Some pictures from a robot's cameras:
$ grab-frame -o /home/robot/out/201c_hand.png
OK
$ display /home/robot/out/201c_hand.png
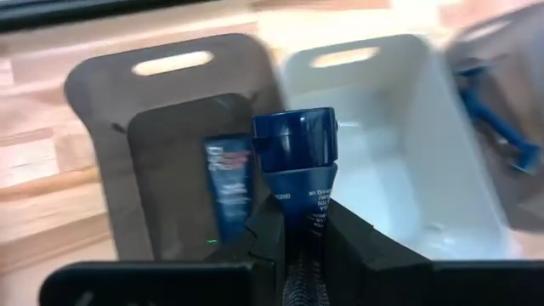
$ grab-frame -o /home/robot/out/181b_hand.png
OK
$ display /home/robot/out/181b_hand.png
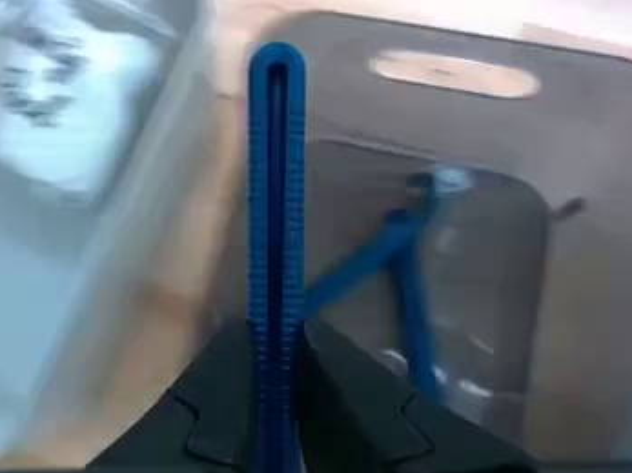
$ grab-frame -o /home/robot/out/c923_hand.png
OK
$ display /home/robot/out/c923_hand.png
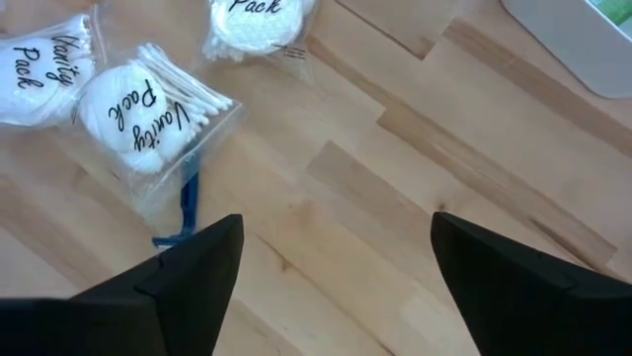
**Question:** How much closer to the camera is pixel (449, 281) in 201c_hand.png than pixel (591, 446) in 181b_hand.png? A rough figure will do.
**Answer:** 21 cm

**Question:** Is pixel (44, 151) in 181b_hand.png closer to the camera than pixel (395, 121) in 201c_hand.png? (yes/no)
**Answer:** yes

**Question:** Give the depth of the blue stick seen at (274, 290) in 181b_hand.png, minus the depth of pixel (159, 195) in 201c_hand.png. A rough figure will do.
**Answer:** -17 cm

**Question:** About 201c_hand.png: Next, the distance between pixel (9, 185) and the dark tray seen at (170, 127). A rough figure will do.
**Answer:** 14 cm

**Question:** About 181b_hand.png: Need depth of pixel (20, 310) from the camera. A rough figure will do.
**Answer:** 25 cm

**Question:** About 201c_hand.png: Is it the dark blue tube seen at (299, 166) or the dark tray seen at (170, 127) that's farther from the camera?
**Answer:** the dark tray

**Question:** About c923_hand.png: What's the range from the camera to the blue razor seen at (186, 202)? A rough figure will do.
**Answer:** 24 cm

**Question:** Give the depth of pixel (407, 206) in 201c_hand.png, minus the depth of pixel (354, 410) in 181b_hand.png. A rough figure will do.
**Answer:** 22 cm

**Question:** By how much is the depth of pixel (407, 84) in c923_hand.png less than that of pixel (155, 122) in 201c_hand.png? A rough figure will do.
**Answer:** 4 cm

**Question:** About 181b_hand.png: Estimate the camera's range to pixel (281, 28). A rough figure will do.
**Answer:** 29 cm

